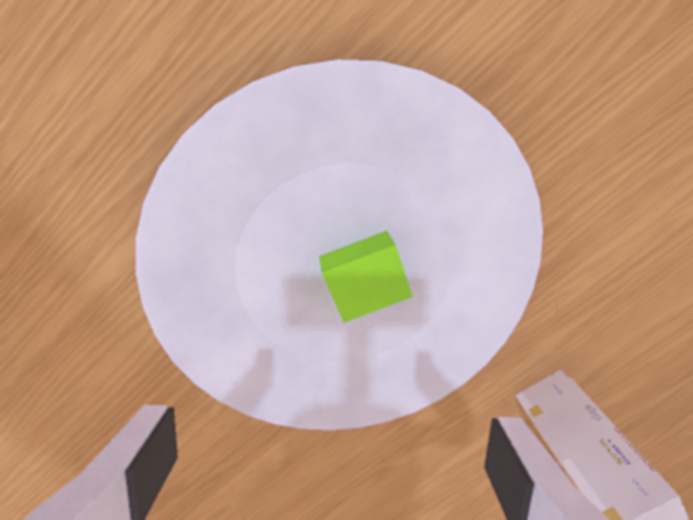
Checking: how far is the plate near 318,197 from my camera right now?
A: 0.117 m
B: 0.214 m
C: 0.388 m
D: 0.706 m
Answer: B
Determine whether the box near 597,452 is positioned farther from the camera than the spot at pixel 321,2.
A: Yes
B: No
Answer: A
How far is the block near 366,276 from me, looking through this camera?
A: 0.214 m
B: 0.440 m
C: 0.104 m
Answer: A
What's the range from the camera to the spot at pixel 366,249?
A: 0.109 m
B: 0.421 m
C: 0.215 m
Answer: C
